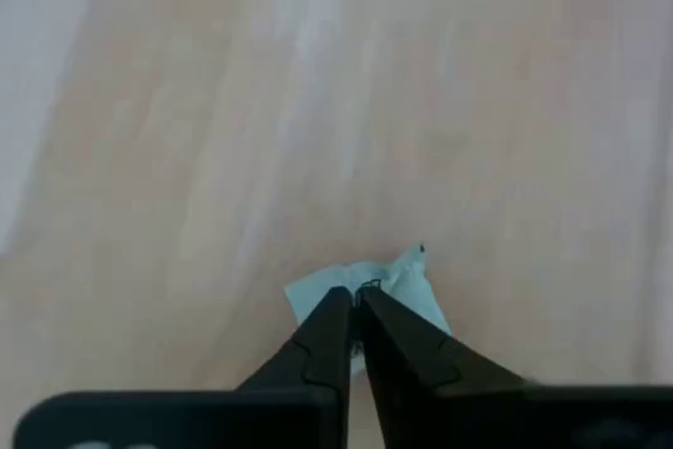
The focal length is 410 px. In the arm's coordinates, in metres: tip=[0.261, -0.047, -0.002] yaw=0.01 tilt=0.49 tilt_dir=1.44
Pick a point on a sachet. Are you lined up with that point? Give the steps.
Sachet: at (411, 267)
Spot straight below the gripper: (345, 297)
Gap right in the image ≈ 0.019 m
Gap up in the image ≈ 0.009 m
Image right, in the arm's axes = (cos(yaw), sin(yaw)) = (cos(0.01), sin(0.01)) = (1.000, 0.010)
Image up, in the arm's axes = (-sin(yaw), cos(yaw)) = (-0.010, 1.000)
Move = gap right * image right + gap up * image up = 0.019 * (1.000, 0.010) + 0.009 * (-0.010, 1.000) = (0.019, 0.009) m
Target = tip + move = (0.261, -0.047) + (0.019, 0.009) = (0.280, -0.038) m
Distance to move = sqrt(0.019^2 + 0.009^2) = 0.021 m
Lined up (within 0.02 m)? 0.021 >= 0.02, so no
